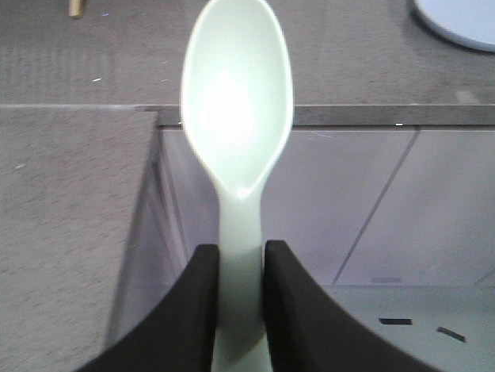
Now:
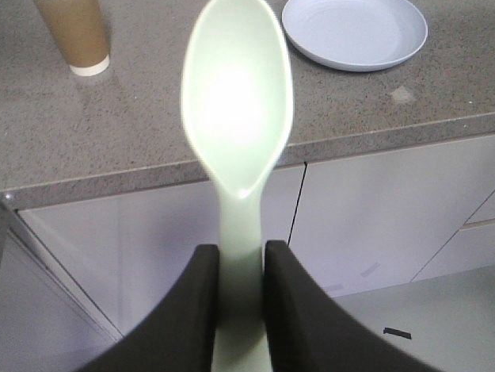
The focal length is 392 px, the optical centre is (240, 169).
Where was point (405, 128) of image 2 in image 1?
out of view
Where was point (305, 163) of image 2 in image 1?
[417, 128]
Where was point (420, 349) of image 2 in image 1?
[471, 353]
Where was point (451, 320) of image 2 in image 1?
out of view
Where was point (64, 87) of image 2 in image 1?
hidden
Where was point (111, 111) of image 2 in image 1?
hidden
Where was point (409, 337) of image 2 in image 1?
[463, 340]
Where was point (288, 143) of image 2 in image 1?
[411, 103]
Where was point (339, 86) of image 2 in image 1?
[463, 62]
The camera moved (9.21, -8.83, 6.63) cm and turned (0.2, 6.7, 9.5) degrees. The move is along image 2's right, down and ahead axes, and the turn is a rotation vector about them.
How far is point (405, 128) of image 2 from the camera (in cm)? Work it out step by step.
In image 1: out of view, so can't triangulate
Estimated depth ≈ 52.0 cm
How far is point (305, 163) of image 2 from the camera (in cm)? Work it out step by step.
In image 1: (417, 128)
Lens distortion: small
Corrected for the turn = (417, 128) rotated by (-0.2, -6.7, -9.5) degrees = (356, 107)
Disparity in y = 107 − 163 = -56 px
Pixels from centre = 107 − 169 = -62 px
Depth = (focal length × move down − pixels from centre × move ahead) / disparity = (392 × (-8.83) − (-62) × 6.63) / (-56) = (-3461.36 − (-411.06)) / (-56) = -3050.3 / (-56) = 54.5 cm
